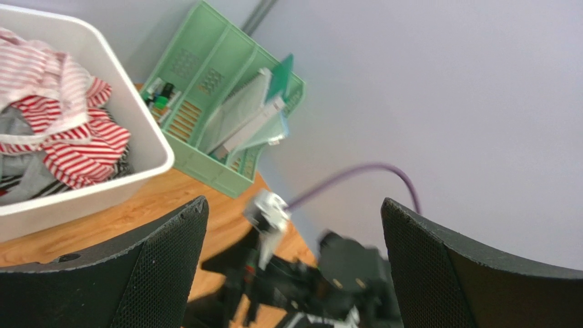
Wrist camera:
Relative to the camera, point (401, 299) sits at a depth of 119 mm.
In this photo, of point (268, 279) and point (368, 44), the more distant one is point (368, 44).
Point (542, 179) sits 594 mm from the camera.
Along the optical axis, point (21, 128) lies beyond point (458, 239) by 312 mm.
